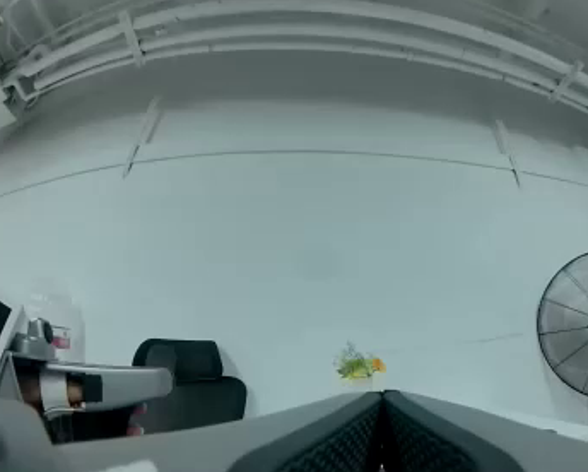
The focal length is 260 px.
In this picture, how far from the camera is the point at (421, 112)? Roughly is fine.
It's roughly 158 centimeters from the lens.

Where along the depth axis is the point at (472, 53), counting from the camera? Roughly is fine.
Somewhere near 119 centimeters.

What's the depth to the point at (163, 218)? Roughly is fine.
142 centimeters, roughly.

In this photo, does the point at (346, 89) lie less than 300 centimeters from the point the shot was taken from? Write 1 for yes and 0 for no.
1

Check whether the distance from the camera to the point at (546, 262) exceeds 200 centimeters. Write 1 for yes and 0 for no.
0

